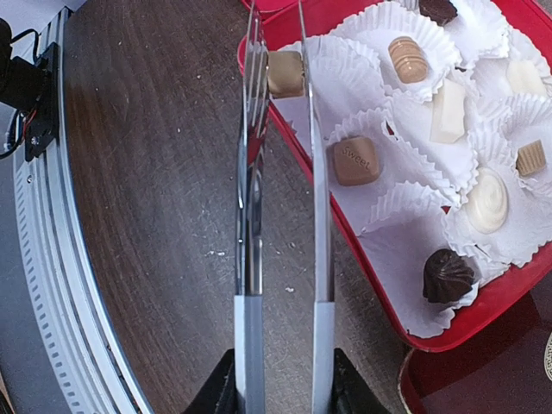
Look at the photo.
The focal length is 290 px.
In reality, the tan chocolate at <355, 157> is 1.0 inches wide.
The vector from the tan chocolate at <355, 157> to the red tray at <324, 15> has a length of 3.6 inches.
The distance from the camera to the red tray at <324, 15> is 6.0 inches.
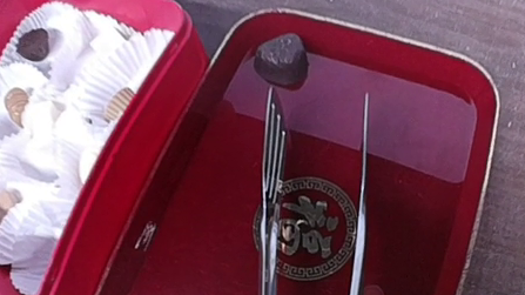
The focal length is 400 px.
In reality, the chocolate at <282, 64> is 1.3 inches wide.
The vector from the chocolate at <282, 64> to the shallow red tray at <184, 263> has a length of 5.0 inches.
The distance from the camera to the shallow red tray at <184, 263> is 7.7 inches.
